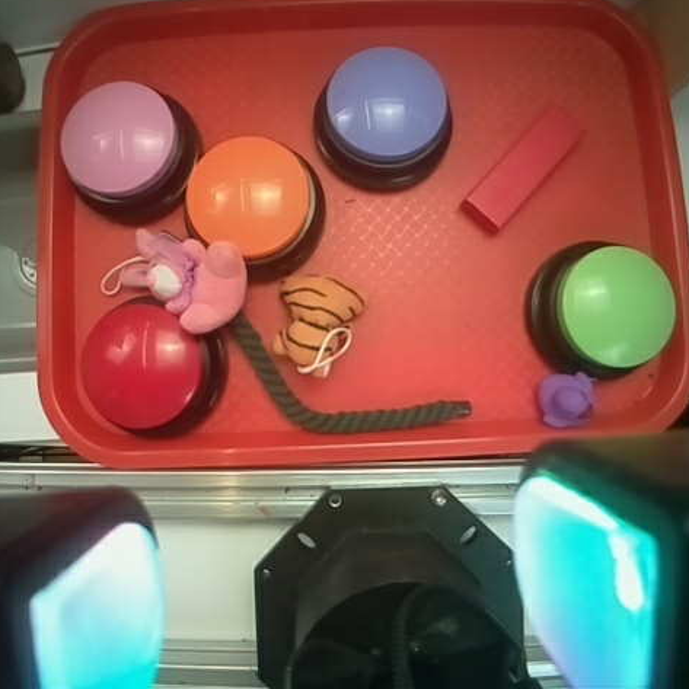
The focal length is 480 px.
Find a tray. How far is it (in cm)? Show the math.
Pixel: (246, 61)
Endpoints: (38, 241), (682, 210)
Size in the image = √((682 − 38)² + (241 − 210)²) = 645 px
Real size ≈ 41.9 cm
Distance from the camera = focal length × real size ÷ size in the image = 480 × 41.9 ÷ 645 = 31.2 cm
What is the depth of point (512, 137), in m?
0.314
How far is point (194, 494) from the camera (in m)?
0.305
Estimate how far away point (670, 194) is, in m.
0.294
